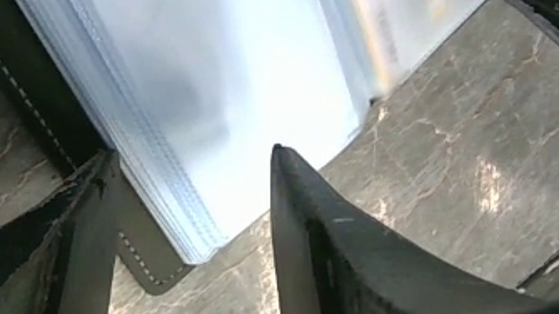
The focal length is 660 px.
The card holder at (99, 67) lies to the gripper's left.
For the fingertips to be even with the card holder at (99, 67), the arm must advance 9 millimetres.
